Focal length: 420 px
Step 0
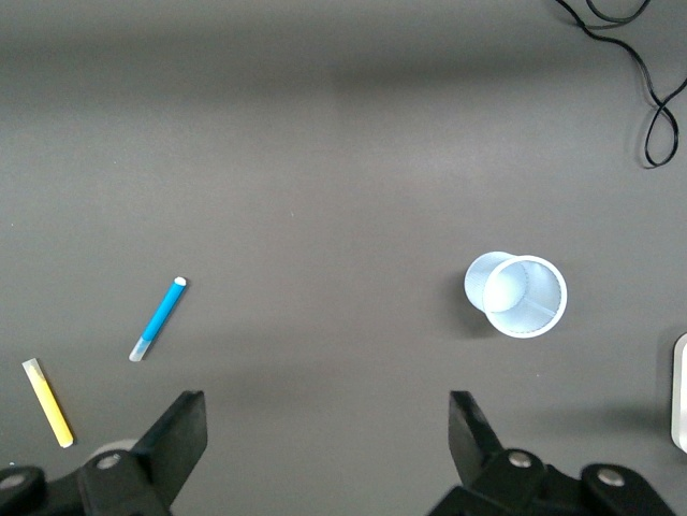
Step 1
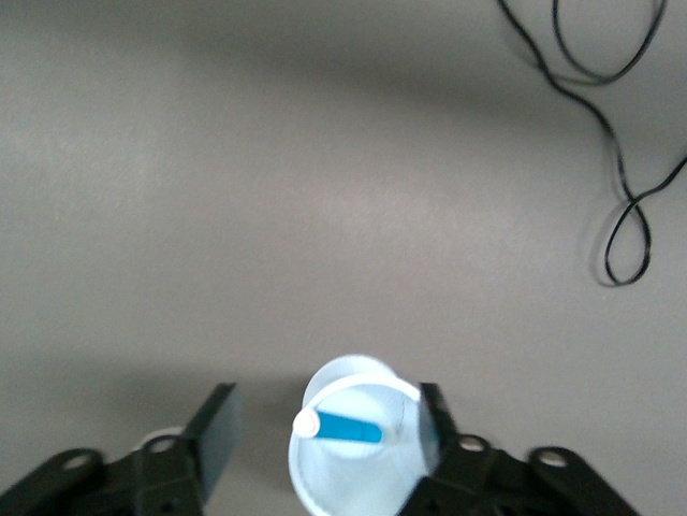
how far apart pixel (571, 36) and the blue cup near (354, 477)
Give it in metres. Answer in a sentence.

As the crow flies, pixel (571, 36) to the blue cup near (354, 477) is 0.405 meters.

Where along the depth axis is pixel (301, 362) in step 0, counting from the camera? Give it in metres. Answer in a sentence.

Pixel (301, 362) in step 0 lies at roughly 0.560 meters from the camera.

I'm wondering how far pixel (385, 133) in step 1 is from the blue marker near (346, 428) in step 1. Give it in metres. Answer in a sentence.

The segment joining the blue marker near (346, 428) in step 1 and pixel (385, 133) in step 1 has a length of 0.230 meters.

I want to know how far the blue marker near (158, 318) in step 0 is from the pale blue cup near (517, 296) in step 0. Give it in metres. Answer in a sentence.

Measured point to point, the blue marker near (158, 318) in step 0 and the pale blue cup near (517, 296) in step 0 are 0.471 meters apart.

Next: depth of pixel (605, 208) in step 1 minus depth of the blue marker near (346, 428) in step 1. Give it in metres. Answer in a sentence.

From the camera, pixel (605, 208) in step 1 is more distant than the blue marker near (346, 428) in step 1 by 0.103 meters.

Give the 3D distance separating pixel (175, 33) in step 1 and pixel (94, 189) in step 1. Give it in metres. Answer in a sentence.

The actual distance between pixel (175, 33) in step 1 and pixel (94, 189) in step 1 is close to 0.143 meters.

